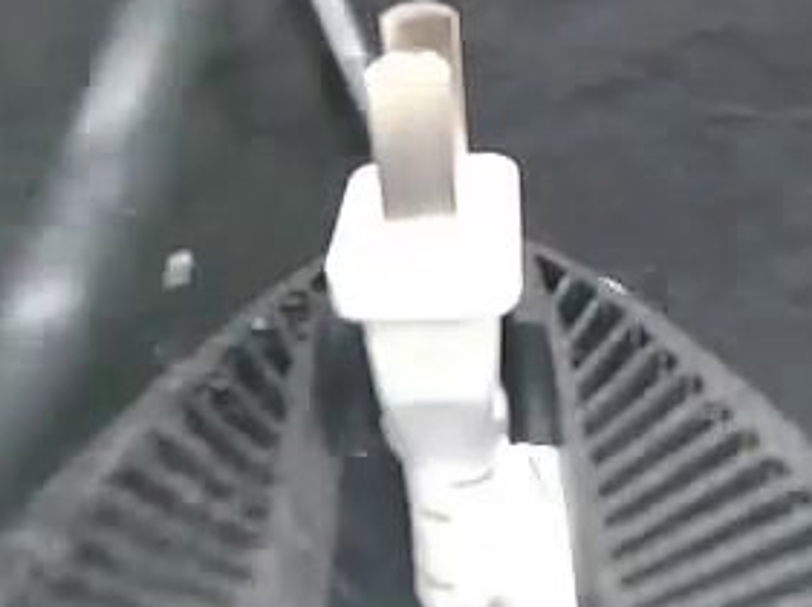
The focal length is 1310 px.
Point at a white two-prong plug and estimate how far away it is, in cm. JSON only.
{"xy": [423, 203], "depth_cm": 10.7}
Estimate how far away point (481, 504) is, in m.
0.120
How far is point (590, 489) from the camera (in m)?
0.096
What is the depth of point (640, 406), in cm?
10.3
